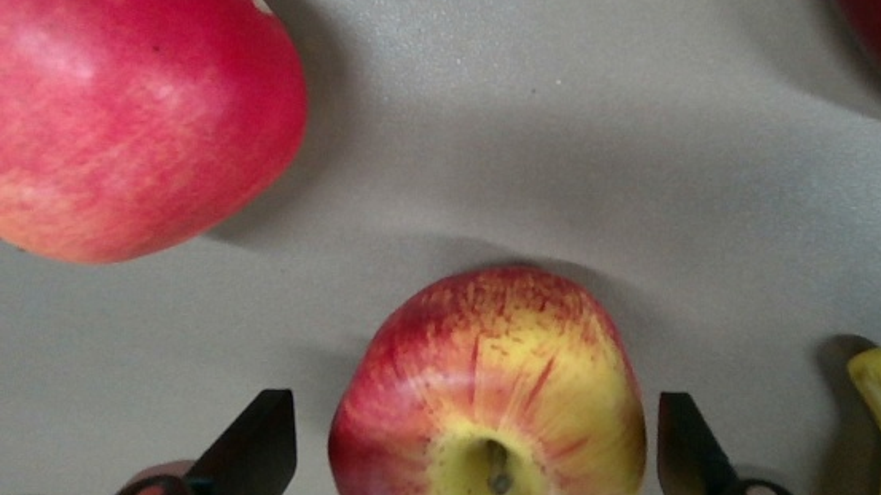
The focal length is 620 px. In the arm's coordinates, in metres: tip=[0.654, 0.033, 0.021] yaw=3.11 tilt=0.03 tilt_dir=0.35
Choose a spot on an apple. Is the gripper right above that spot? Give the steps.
Apple: at (489, 441)
Where the gripper would land: (476, 426)
Error right in the image: about 0.006 m
Error up in the image: about 0.011 m, ignoring height (the point only appears below the landing spot because of the viewpoint)
Image right, in the arm's axes = (cos(yaw), sin(yaw)) = (cos(3.11), sin(3.11)) = (-1.000, 0.032)
Image up, in the arm's axes = (-sin(yaw), cos(yaw)) = (-0.032, -1.000)
Move = error right * image right + error up * image up = 0.006 * (-1.000, 0.032) + 0.011 * (-0.032, -1.000) = (-0.006, -0.011) m
Target = tip + move = (0.654, 0.033) + (-0.006, -0.011) = (0.648, 0.022) m
Distance to move = sqrt((-0.006)^2 + (-0.011)^2) = 0.013 m
Lined up (within 0.02 m)? 0.013 < 0.02, so yes
